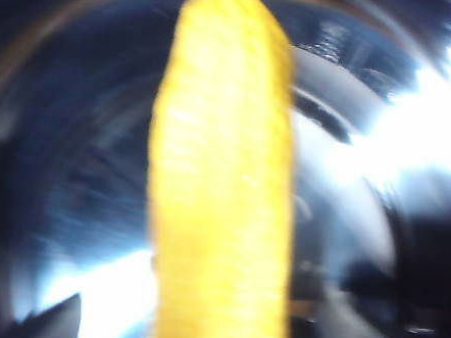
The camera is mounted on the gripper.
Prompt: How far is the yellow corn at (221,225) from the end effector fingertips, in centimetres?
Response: Approx. 2.3 centimetres

